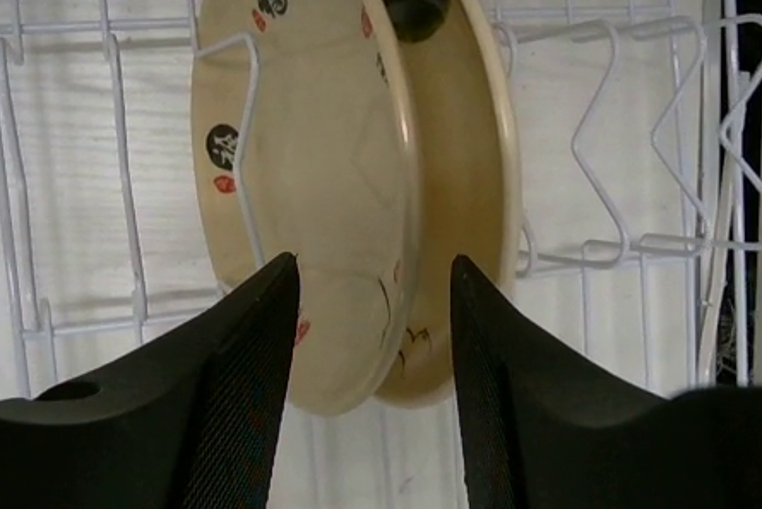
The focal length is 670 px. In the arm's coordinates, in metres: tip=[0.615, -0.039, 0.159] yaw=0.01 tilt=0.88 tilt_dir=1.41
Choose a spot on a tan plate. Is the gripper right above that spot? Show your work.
Tan plate: pixel (327, 184)
Spot straight below the gripper: (356, 253)
Gap right in the picture ≈ -0.006 m
Gap up in the picture ≈ 0.018 m
Picture right, in the arm's axes = (cos(yaw), sin(yaw)) = (cos(0.01), sin(0.01)) = (1.000, 0.010)
Picture up, in the arm's axes = (-sin(yaw), cos(yaw)) = (-0.010, 1.000)
Move = gap right * picture right + gap up * picture up = -0.006 * (1.000, 0.010) + 0.018 * (-0.010, 1.000) = (-0.006, 0.018) m
Goal = tip + move = (0.615, -0.039) + (-0.006, 0.018) = (0.609, -0.021) m
Distance to move = sqrt((-0.006)^2 + 0.018^2) = 0.019 m
Lined up (within 0.02 m)? 0.019 < 0.02, so yes
